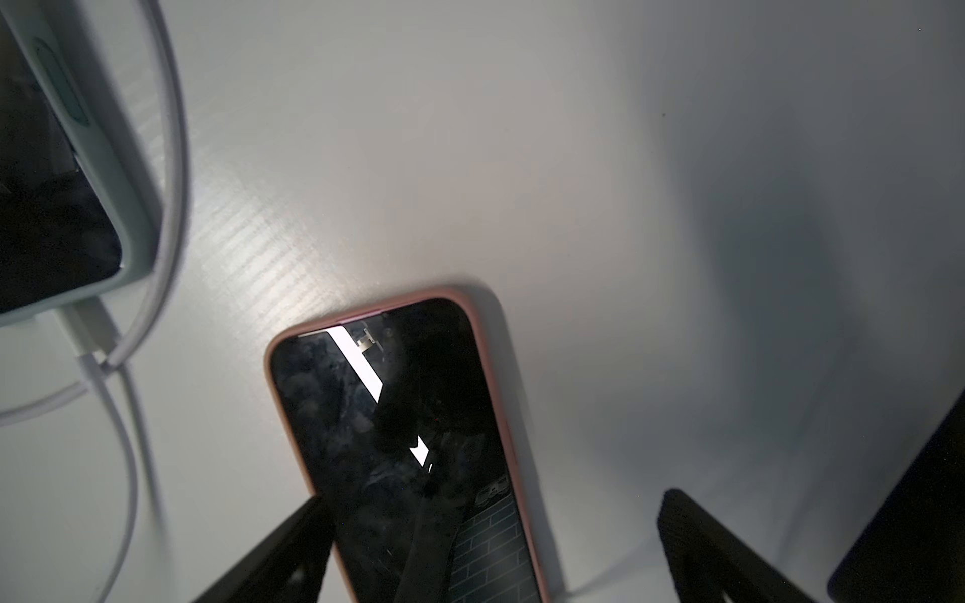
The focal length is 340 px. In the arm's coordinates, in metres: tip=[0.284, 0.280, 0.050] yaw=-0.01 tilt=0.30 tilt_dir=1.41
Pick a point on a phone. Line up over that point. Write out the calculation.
Phone: pixel (406, 459)
Going straight down, the gripper lands at: (484, 447)
Offset right in the image: about -0.028 m
Offset up in the image: about -0.004 m
Image right, in the arm's axes = (cos(yaw), sin(yaw)) = (cos(-0.01), sin(-0.01)) = (1.000, -0.010)
Image up, in the arm's axes = (-sin(yaw), cos(yaw)) = (0.010, 1.000)
Move = offset right * image right + offset up * image up = -0.028 * (1.000, -0.010) + (-0.004) * (0.010, 1.000) = (-0.028, -0.004) m
Goal = tip + move = (0.284, 0.280) + (-0.028, -0.004) = (0.256, 0.276) m
Length of the move = sqrt((-0.028)^2 + (-0.004)^2) = 0.028 m
Lined up to begin with (within 0.02 m)? 0.028 >= 0.02, so no
